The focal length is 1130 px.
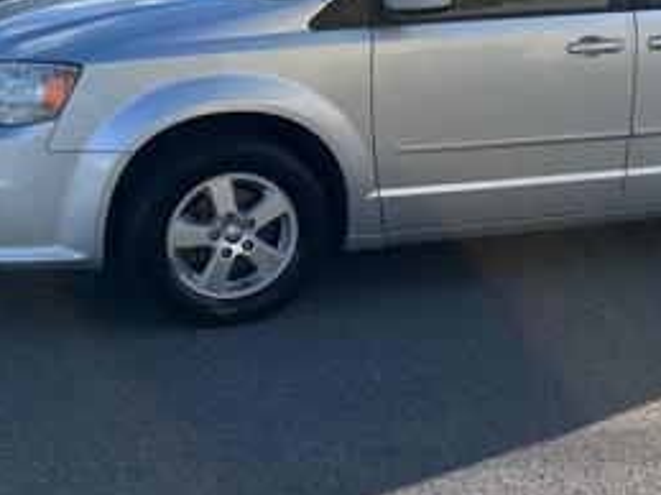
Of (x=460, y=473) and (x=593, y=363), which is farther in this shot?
(x=593, y=363)

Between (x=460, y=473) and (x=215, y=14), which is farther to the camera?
(x=215, y=14)

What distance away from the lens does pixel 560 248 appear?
5.43 metres

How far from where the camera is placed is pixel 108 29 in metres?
4.28

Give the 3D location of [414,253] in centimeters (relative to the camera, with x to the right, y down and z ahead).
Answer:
(40, 3, 535)

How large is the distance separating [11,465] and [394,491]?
1.14 m

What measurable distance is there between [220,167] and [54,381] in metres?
0.95

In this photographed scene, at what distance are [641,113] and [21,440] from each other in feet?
8.97

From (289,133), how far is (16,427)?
143 cm

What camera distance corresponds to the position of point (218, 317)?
4.47m

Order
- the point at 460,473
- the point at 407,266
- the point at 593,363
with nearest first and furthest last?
the point at 460,473
the point at 593,363
the point at 407,266

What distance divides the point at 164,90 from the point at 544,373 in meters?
1.73

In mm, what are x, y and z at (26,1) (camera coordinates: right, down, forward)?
(-1299, -1070, 4997)

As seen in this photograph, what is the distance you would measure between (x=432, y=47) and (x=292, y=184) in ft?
2.51

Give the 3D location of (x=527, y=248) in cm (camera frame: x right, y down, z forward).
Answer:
(96, 1, 544)

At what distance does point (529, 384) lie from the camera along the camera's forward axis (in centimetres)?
404

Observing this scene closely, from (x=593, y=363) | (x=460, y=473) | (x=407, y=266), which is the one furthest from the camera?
(x=407, y=266)

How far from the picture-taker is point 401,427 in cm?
375

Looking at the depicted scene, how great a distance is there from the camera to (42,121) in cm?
418

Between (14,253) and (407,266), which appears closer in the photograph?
(14,253)

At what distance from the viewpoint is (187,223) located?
14.4ft

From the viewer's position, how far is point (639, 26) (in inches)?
181

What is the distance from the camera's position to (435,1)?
4202 mm
